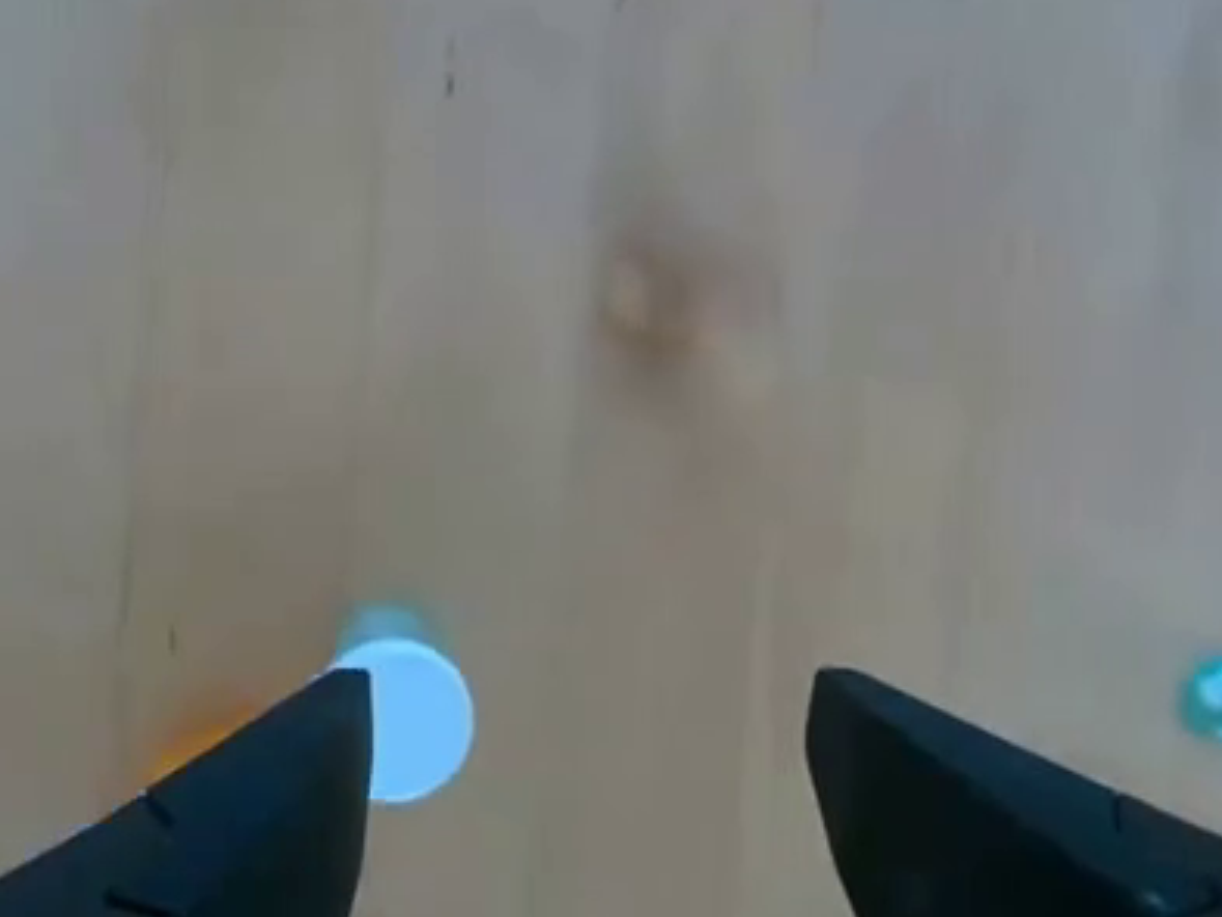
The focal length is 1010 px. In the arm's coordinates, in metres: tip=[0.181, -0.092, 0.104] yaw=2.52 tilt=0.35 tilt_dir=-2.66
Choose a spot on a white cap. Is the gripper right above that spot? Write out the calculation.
White cap: at (418, 691)
Spot straight below the gripper: (454, 614)
Error right in the image ≈ -0.013 m
Error up in the image ≈ -0.007 m
Image right, in the arm's axes = (cos(yaw), sin(yaw)) = (cos(2.52), sin(2.52)) = (-0.813, 0.582)
Image up, in the arm's axes = (-sin(yaw), cos(yaw)) = (-0.582, -0.813)
Move = error right × image right + error up × image up = -0.013 × (-0.813, 0.582) + (-0.007) × (-0.582, -0.813) = (0.015, -0.002) m
Target = tip + move = (0.181, -0.092) + (0.015, -0.002) = (0.196, -0.094) m
Distance to move = √(0.015² + (-0.002)²) = 0.015 m
Lined up (within 0.02 m)? 0.015 < 0.02, so yes
